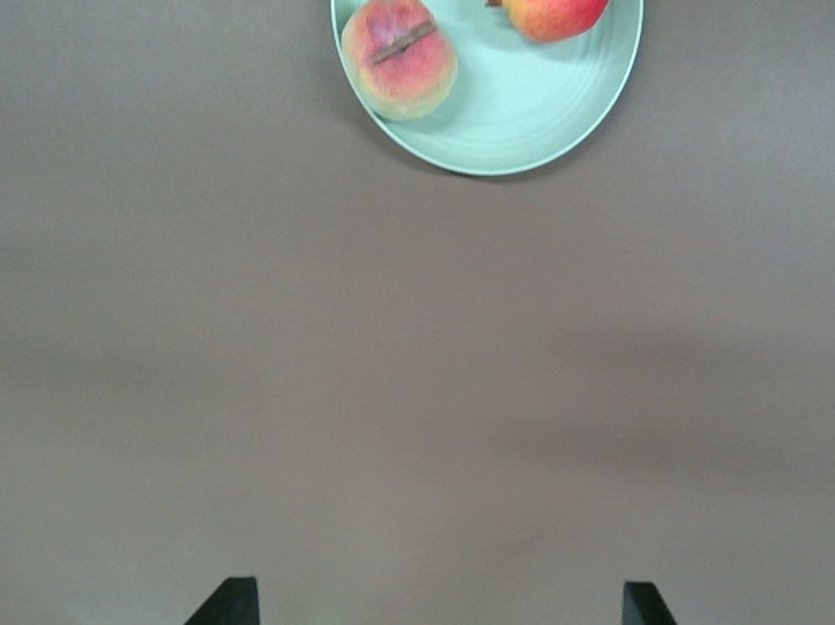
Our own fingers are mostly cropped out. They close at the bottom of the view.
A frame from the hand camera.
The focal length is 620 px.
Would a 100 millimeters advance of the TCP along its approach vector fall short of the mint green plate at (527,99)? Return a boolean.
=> true
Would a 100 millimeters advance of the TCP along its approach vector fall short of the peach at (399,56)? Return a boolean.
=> true
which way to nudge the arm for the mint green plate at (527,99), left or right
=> right
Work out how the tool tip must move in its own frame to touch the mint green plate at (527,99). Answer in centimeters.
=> right: 4.5 centimeters, then up: 23.3 centimeters, then forward: 34.7 centimeters
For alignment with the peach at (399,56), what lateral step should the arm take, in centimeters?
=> left: 4.6 centimeters
